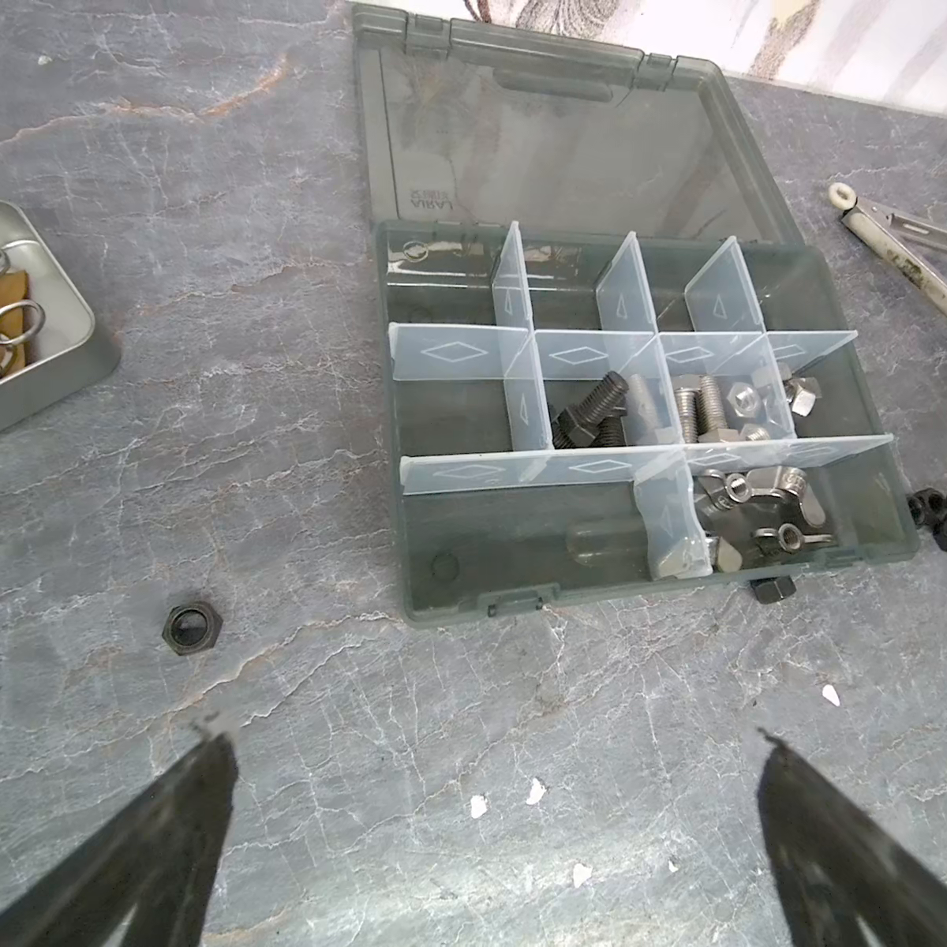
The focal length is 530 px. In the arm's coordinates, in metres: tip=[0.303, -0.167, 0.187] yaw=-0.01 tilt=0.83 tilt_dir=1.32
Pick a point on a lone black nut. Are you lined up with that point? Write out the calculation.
Lone black nut: at (192, 628)
Spot straight below the gripper: (397, 702)
Error right in the picture ≈ -0.096 m
Error up in the picture ≈ 0.032 m
Picture right, in the arm's axes = (cos(yaw), sin(yaw)) = (cos(-0.01), sin(-0.01)) = (1.000, -0.010)
Picture up, in the arm's axes = (-sin(yaw), cos(yaw)) = (0.010, 1.000)
Move = error right · picture right + error up · picture up = -0.096 · (1.000, -0.010) + 0.032 · (0.010, 1.000) = (-0.096, 0.033) m
Target = tip + move = (0.303, -0.167) + (-0.096, 0.033) = (0.207, -0.134) m
Length of the move = √((-0.096)² + 0.033²) = 0.102 m
Lined up (within 0.02 m)? 0.102 ≥ 0.02, so no
